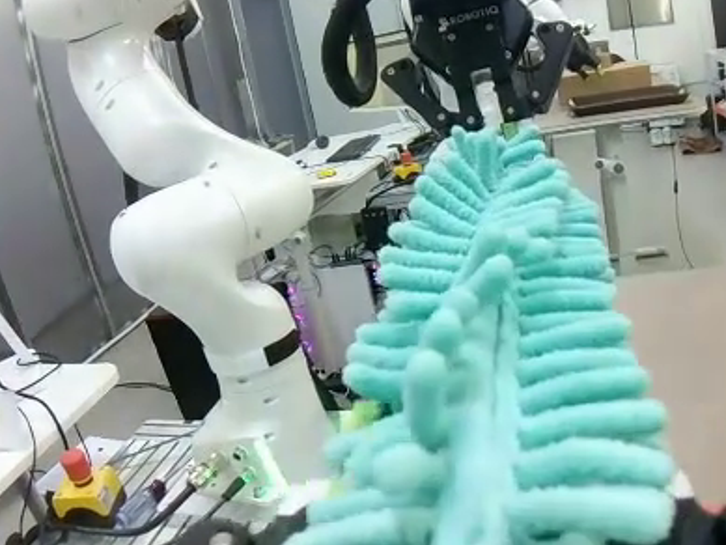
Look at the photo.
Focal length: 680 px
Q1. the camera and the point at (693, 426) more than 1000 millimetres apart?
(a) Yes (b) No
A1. b

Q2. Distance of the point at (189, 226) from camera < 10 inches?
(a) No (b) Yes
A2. a

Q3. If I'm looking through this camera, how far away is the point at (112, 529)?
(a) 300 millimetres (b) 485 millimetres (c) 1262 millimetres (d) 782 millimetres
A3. d

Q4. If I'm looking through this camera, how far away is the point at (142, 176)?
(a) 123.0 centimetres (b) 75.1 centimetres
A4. b

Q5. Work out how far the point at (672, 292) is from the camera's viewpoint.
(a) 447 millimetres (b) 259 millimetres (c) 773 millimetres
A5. c

